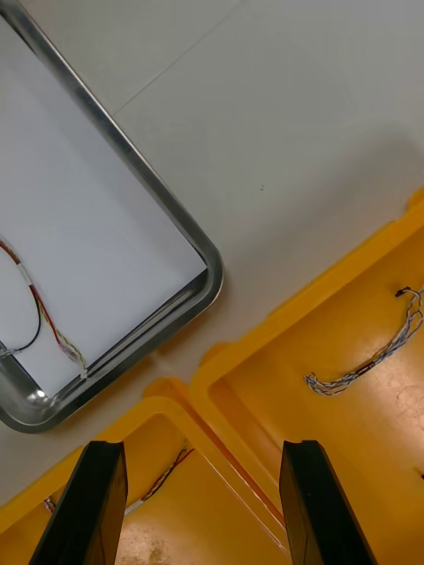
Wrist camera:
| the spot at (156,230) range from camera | 32.9 centimeters |
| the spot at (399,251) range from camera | 32.4 centimeters |
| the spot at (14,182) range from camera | 32.6 centimeters |
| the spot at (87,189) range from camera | 32.6 centimeters |
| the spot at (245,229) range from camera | 32.8 centimeters |
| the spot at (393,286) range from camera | 32.8 centimeters |
